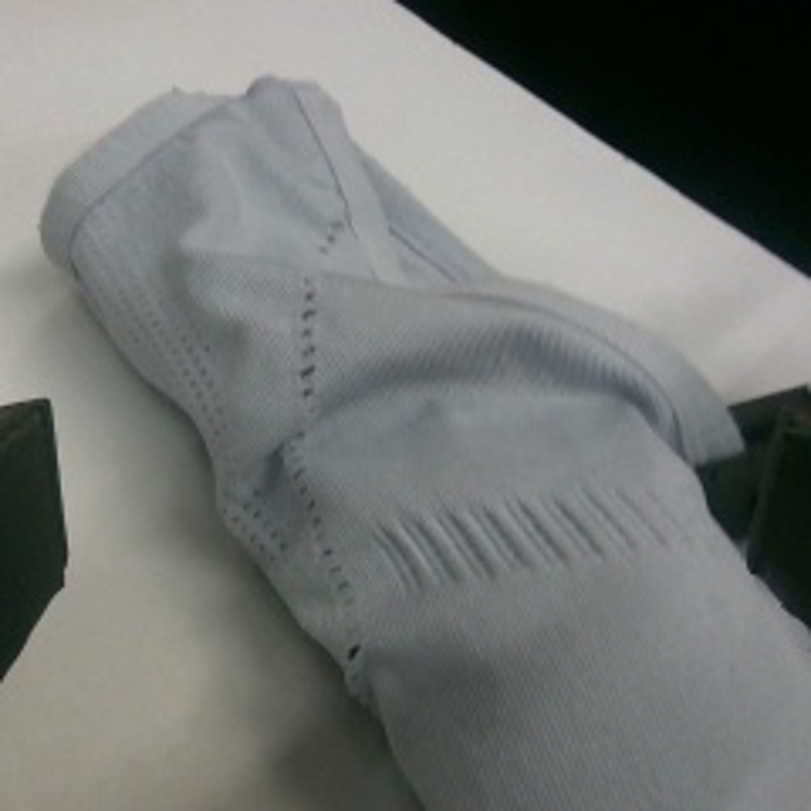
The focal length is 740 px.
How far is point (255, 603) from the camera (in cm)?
18.2
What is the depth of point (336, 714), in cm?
17.0
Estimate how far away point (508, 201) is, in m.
0.338
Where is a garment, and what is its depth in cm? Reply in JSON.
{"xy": [461, 430], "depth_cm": 15.6}
